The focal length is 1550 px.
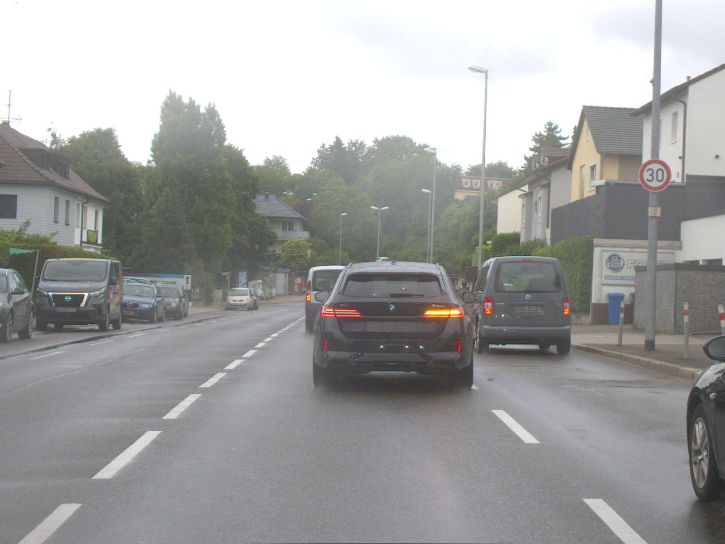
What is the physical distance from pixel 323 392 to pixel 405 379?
3.08 ft

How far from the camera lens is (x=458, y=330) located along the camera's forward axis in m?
17.2

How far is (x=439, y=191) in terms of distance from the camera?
1726 centimetres

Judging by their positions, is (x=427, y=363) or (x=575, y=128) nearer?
(x=427, y=363)

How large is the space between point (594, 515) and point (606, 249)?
45325mm

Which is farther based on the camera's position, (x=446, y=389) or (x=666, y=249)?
(x=666, y=249)

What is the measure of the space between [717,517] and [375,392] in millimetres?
8423

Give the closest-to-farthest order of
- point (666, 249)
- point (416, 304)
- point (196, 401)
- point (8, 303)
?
point (196, 401), point (416, 304), point (8, 303), point (666, 249)

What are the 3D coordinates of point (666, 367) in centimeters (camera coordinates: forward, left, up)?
(2414, -474, -147)

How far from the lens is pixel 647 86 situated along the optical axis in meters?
28.1

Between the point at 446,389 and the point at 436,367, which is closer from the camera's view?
the point at 436,367

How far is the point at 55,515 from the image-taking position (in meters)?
8.85

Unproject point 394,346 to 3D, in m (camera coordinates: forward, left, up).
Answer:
(16.87, -0.35, -0.80)

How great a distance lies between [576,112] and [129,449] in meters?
17.7

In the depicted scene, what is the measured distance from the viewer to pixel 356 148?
17184 mm

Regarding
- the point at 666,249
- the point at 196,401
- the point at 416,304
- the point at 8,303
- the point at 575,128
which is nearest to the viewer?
the point at 196,401

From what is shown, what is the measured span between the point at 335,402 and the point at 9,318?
14.5m

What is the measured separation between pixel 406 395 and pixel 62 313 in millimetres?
24353

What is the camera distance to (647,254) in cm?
5329

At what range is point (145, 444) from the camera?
12.3 metres

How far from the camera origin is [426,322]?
1716cm

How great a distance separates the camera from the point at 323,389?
1731cm

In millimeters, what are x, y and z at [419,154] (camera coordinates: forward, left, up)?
(17155, -627, 1286)
